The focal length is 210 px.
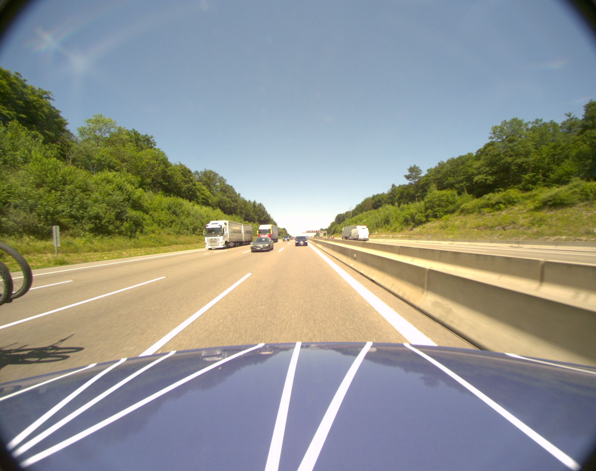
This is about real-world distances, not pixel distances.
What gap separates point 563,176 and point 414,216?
98.1ft

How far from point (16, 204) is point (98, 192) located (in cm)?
1238

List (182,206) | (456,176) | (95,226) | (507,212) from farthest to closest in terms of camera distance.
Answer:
(456,176) → (182,206) → (507,212) → (95,226)

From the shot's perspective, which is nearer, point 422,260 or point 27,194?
point 422,260

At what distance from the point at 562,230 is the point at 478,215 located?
59.6ft

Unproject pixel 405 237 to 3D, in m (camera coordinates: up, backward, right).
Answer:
(0.06, -57.21, 29.05)

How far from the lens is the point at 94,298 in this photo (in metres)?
6.23

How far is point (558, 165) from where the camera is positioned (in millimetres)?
42773

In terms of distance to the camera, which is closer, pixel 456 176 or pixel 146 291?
pixel 146 291

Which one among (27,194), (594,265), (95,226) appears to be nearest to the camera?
(594,265)

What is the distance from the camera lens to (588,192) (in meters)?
26.6

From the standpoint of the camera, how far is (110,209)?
25422mm

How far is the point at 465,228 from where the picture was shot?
41.2m

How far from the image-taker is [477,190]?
57502 millimetres

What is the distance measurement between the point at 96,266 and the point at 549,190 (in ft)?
185

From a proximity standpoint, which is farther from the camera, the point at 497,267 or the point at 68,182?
the point at 68,182

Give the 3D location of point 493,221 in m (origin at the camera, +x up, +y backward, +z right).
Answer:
(2.81, -36.50, 33.85)

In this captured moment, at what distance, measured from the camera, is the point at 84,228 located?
2129 cm

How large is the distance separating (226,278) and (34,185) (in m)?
25.3

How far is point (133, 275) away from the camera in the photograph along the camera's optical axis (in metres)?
10.2

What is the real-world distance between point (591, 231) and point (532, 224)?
712cm

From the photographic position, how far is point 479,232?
36.2 m

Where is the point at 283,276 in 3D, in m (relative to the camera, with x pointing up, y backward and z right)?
(-1.55, -8.48, -0.62)
